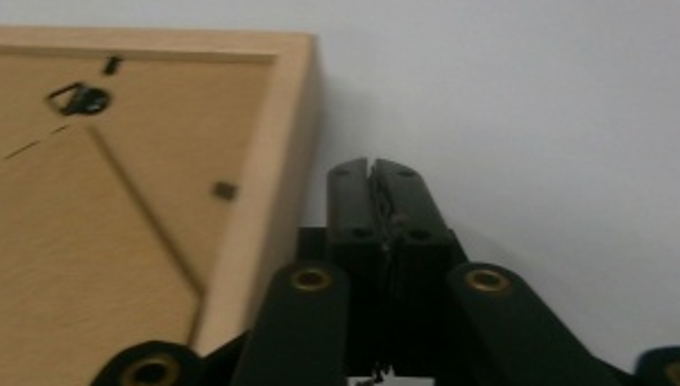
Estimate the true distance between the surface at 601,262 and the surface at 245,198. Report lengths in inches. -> 3.8 inches.
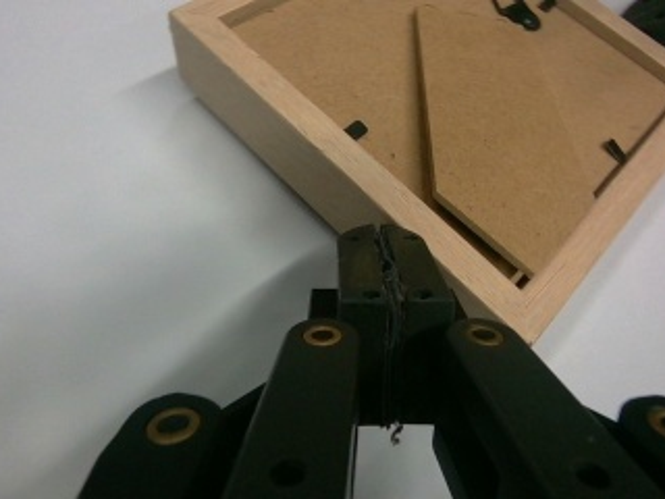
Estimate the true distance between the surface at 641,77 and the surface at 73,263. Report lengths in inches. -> 7.6 inches.
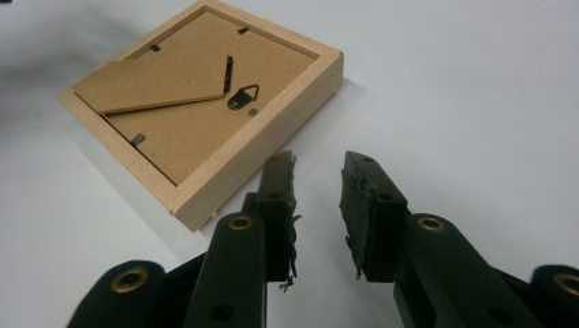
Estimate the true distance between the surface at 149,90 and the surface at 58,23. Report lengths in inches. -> 7.8 inches.
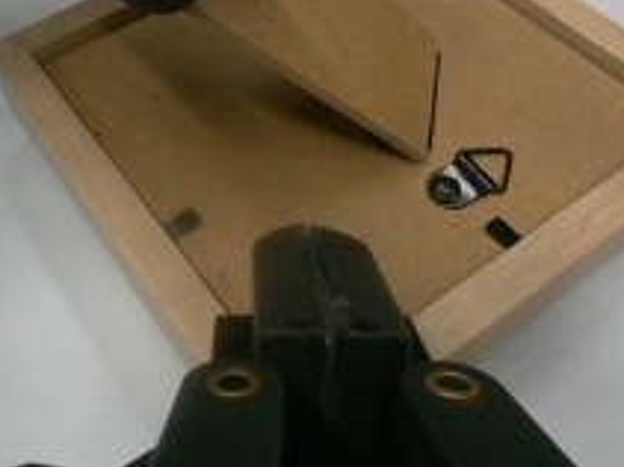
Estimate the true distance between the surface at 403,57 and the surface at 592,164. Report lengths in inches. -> 1.7 inches.
